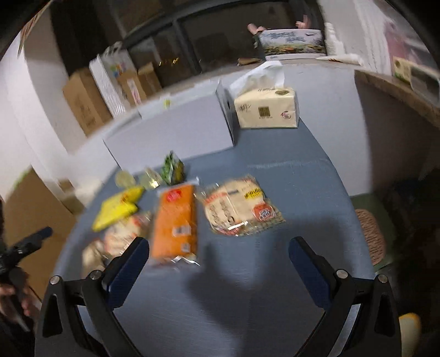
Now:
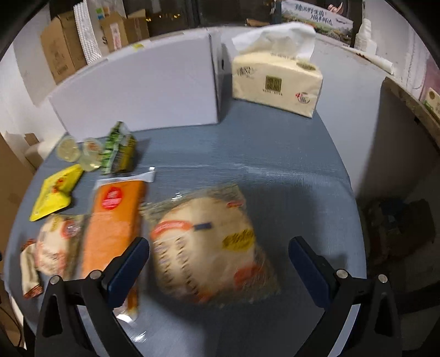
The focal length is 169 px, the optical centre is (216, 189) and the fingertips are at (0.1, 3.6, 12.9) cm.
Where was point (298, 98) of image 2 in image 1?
[283, 116]
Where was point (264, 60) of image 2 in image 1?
[254, 96]
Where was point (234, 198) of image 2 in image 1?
[248, 178]
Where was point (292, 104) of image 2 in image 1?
[281, 122]
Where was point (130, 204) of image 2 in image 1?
[187, 196]
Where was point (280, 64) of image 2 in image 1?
[264, 97]
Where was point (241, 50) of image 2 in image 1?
[238, 93]
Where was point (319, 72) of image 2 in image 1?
[292, 93]
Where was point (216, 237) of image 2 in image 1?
[240, 195]
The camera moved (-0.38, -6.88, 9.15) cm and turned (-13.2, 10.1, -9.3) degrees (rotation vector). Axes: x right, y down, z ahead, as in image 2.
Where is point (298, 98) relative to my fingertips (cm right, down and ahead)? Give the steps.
Match in image 1: (283, 116)
Lens distortion: too large to triangulate
Estimated depth ≈ 19.4 cm
Right of the camera ≈ 11.6 cm
Down from the camera ≈ -13.0 cm
From the fingertips = (right, down, depth) − fingertips = (11.6, -13.0, 19.4) − (0.1, 3.6, 12.9) = (11.5, -16.6, 6.5) cm
Between the fingers? no
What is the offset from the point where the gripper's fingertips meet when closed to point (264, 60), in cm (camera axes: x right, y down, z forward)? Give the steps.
Match in image 1: (254, 96)
Lens distortion: too large to triangulate
Estimated depth ≈ 17.7 cm
Right of the camera ≈ 6.6 cm
Down from the camera ≈ -18.0 cm
From the fingertips = (right, down, depth) − fingertips = (6.6, -18.0, 17.7) − (0.1, 3.6, 12.9) = (6.5, -21.6, 4.8) cm
Between the fingers? no
